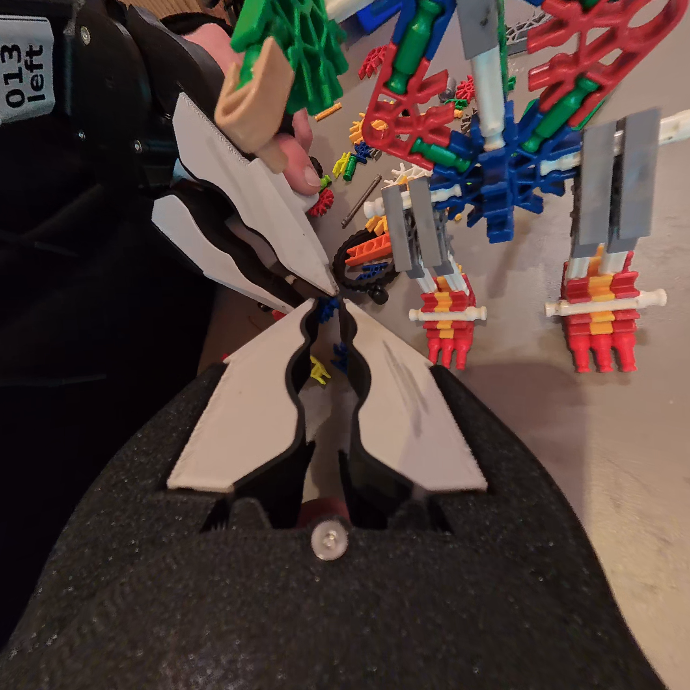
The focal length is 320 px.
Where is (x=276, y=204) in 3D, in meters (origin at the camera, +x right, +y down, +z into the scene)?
(-0.029, -0.059, 0.130)

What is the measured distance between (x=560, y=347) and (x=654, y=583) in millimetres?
78

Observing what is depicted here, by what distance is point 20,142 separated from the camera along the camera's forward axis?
17.7 cm

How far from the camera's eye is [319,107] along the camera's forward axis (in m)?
0.067

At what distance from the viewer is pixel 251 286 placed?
152 millimetres

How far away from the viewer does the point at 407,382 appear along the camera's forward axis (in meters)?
0.090

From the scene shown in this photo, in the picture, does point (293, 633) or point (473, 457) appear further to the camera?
point (473, 457)

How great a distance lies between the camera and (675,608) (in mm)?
98

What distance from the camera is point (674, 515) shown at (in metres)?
0.104

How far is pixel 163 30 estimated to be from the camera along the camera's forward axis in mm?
115

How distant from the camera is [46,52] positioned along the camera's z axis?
0.417ft

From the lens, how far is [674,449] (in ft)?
0.356

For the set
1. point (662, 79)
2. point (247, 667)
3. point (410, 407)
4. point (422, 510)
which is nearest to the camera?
point (247, 667)

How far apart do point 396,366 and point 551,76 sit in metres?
0.075

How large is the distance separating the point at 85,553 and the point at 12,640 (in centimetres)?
1.1

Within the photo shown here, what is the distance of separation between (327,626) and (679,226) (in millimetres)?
176

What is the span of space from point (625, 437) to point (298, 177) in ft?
0.548

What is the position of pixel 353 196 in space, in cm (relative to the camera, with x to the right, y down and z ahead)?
(0.6, -10.5, 22.1)

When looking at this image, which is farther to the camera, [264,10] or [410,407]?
[410,407]

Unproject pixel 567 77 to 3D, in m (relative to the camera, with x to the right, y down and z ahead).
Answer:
(0.047, -0.057, 0.068)

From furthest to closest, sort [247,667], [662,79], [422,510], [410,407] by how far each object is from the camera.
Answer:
[662,79] > [410,407] > [422,510] > [247,667]

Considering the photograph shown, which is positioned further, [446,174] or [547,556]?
[446,174]

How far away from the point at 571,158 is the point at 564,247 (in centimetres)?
7.2
